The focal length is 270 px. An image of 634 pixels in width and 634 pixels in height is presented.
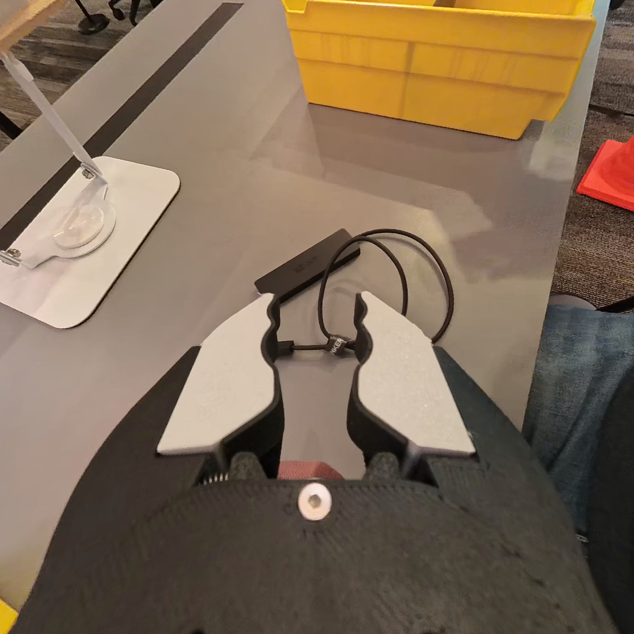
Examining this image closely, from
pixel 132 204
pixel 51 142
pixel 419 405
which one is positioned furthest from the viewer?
pixel 51 142

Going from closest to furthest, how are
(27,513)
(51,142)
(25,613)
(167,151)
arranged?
(25,613) < (27,513) < (167,151) < (51,142)

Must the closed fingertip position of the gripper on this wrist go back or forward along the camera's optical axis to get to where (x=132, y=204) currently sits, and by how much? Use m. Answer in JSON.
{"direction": "forward", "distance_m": 0.188}

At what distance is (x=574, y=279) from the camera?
93.5 centimetres

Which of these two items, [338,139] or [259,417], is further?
[338,139]

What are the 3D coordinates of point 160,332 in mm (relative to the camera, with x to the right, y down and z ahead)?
(-156, 15, 266)

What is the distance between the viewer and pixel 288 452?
21.2 cm

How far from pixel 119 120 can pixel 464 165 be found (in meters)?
0.49

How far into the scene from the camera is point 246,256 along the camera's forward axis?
286 millimetres

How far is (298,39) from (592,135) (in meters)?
1.56

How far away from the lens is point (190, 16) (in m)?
0.50

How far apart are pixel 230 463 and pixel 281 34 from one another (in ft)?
2.04

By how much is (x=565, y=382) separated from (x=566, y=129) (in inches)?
10.88

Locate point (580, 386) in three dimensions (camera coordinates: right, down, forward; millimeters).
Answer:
(222, 59, 224)

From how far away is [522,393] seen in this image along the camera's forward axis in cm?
20.6

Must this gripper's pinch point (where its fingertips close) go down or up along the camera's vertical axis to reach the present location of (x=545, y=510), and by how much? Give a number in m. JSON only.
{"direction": "down", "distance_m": 0.047}

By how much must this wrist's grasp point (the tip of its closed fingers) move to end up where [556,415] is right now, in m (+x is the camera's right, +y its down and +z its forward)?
(0.200, 0.093, 0.079)

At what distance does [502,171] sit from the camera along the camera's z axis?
0.928ft

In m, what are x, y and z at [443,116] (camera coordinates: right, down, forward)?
(0.145, -0.228, 0.303)

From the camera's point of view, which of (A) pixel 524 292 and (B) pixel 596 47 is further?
(B) pixel 596 47

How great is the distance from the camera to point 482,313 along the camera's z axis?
0.23 metres

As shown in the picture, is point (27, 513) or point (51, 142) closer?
point (27, 513)

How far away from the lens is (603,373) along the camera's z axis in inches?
8.62

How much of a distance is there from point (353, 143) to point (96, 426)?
0.40m

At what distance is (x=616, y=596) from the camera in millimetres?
154

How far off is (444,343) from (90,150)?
0.54m

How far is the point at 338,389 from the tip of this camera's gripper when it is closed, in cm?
11.0
